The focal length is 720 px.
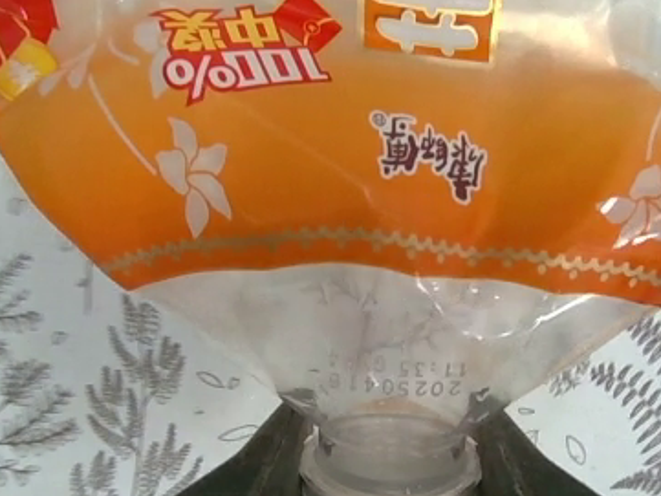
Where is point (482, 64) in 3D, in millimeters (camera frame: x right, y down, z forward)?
(20, -24, 95)

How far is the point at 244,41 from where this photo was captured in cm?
9.2

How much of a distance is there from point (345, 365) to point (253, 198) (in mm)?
26

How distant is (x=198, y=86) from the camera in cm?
8.9

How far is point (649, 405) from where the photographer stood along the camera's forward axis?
23.1cm

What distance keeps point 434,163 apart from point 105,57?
0.041 m

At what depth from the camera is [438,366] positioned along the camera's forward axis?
0.309ft

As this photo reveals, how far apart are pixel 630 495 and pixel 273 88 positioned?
21.2cm

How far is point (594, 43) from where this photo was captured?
0.308ft

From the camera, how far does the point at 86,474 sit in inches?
8.51

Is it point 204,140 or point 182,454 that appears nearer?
point 204,140

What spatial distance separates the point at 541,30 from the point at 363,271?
0.130 ft

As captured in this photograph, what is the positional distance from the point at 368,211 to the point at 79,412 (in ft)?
0.510

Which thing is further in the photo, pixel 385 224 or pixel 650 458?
pixel 650 458

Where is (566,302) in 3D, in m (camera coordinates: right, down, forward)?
(0.030, 0.007, 0.090)

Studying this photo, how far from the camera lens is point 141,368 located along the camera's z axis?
212 millimetres

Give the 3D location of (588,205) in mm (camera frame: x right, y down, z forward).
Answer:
(32, -5, 89)

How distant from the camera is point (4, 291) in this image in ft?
0.672

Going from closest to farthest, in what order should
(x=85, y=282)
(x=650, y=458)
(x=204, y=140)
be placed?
(x=204, y=140), (x=85, y=282), (x=650, y=458)

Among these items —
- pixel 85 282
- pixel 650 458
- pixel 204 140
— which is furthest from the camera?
pixel 650 458

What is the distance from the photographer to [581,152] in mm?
91

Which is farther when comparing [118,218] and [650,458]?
[650,458]

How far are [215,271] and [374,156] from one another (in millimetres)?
24
